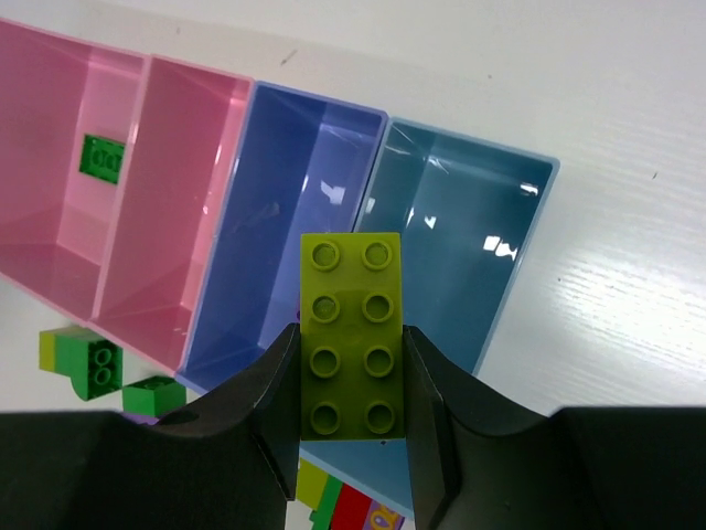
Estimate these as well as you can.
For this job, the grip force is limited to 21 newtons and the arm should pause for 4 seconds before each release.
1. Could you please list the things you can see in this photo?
I can see a black gripper holding a yellow-green toy brick, pink and blue bins, a few other colourful toy bricks, and a white table.
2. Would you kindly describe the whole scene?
A black gripper is holding a yellow-green studded brick above a row of pink, blue-violet and teal-blue bins on a white surface. A green brick rests in the leftmost pink bin, and more colourful bricks lie on the table beside the row, towards the bottom of the photo.
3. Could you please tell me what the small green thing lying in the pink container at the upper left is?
It is a green toy building brick with round studs, like a Lego brick.
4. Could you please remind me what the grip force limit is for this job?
The grip force limit is 21 newtons.
5. Give the depth of the yellow-green two-by-four lego @ (353,332) relative to the camera. Give it in cm. Say it as you would aloud.
Thirteen centimetres.
6. Point (261,295) from the light blue bin @ (463,244), distance, in cm? Say it as you would aloud.
Thirteen centimetres.
